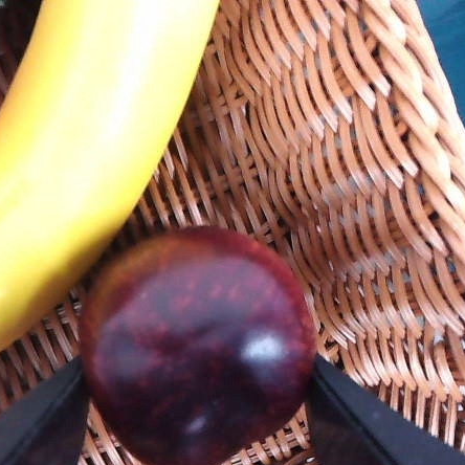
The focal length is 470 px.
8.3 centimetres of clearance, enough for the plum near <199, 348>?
yes

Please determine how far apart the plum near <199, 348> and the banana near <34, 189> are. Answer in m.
Somewhere around 0.054 metres.

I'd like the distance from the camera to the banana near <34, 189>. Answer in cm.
Looks like 11.2 centimetres.

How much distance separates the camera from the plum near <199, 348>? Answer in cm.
Somewhere near 9.6 centimetres.

